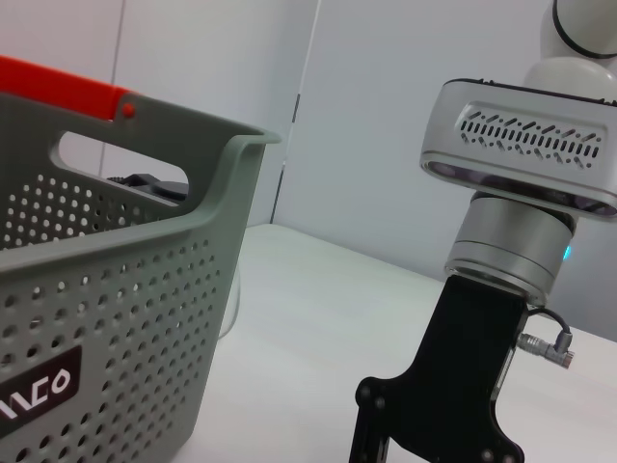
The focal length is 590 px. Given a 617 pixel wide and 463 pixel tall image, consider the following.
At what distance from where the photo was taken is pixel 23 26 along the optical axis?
0.456 meters

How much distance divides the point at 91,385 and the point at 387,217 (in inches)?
27.15

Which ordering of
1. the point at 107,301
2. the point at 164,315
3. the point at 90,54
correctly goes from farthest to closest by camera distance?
the point at 90,54
the point at 164,315
the point at 107,301

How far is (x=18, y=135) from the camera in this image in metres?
0.413

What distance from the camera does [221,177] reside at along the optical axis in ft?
0.891

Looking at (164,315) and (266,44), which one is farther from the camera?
(266,44)

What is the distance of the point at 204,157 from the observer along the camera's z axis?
14.27 inches

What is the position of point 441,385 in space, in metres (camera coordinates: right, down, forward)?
(0.068, 0.073, 0.289)

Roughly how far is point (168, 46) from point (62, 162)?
0.242m

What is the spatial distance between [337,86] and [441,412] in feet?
2.186

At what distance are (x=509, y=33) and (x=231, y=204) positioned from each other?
631mm

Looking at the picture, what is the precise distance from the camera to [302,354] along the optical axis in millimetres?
519

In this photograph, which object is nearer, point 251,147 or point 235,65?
point 251,147

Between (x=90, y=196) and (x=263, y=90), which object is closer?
(x=90, y=196)

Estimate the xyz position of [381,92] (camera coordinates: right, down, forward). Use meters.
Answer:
(0.115, -0.208, 0.855)

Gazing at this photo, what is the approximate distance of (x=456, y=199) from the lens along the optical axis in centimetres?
84.4

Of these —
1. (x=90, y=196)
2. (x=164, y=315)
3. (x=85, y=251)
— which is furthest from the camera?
(x=90, y=196)

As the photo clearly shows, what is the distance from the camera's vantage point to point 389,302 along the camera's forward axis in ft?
2.311

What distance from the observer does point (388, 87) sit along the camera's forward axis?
850 mm

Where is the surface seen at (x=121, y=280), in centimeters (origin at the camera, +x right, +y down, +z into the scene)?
(-7.0, 1.8, 23.0)

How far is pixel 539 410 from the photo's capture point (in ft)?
1.708

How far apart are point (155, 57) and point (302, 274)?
30.4 centimetres

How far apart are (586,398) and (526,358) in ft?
0.253
